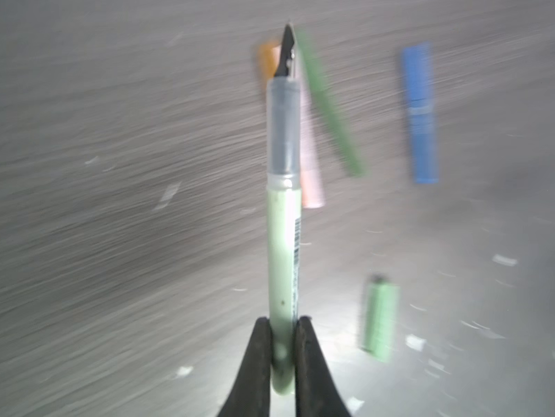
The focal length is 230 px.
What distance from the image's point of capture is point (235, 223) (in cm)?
18.8

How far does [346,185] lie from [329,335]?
0.399 ft

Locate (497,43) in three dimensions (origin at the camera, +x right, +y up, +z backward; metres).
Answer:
(0.290, 0.202, -0.291)

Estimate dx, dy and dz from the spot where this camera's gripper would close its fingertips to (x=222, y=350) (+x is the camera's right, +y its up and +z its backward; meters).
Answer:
(-0.041, -0.050, -0.080)

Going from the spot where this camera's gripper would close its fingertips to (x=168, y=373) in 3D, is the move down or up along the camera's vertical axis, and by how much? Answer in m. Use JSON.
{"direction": "down", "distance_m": 0.059}

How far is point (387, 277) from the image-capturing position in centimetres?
21.4

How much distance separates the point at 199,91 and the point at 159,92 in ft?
0.10

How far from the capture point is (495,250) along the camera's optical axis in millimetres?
246

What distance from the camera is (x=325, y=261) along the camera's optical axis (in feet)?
0.66

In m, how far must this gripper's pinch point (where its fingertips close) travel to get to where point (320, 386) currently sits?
0.03

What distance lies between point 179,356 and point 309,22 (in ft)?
0.97

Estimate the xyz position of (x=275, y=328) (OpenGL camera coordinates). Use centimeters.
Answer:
(-0.1, -4.0, -8.5)

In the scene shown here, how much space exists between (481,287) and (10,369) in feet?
1.25

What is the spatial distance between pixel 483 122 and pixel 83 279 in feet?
1.36

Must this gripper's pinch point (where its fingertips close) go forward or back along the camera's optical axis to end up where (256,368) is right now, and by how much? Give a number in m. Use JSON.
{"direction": "back", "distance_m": 0.027}

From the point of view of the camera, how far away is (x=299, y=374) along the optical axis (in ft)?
0.24

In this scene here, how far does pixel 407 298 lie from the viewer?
21.6 centimetres

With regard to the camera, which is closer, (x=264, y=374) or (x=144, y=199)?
(x=264, y=374)

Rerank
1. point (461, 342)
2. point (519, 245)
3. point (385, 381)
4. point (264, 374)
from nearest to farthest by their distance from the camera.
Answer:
point (264, 374) → point (385, 381) → point (461, 342) → point (519, 245)

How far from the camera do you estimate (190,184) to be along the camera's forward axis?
0.18 metres

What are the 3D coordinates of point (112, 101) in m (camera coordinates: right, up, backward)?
(-0.127, 0.077, -0.178)

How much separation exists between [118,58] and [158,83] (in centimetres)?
3.4

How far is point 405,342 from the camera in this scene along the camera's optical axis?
21.0cm

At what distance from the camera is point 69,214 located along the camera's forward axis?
6.44 inches

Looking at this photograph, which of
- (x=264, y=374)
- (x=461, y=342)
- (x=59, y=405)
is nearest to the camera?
(x=264, y=374)

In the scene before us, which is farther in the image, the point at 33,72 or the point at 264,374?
the point at 33,72

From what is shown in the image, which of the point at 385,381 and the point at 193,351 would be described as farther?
the point at 385,381
